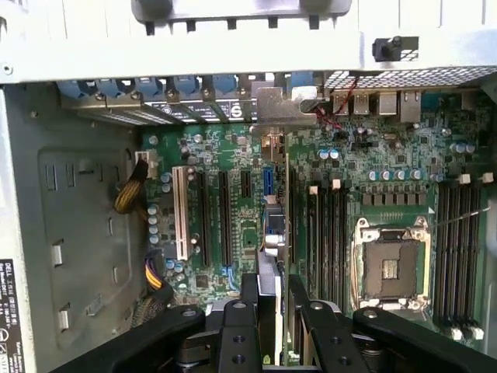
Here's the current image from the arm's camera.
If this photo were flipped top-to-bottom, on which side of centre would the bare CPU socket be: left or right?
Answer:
right
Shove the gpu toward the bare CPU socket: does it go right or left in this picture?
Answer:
right
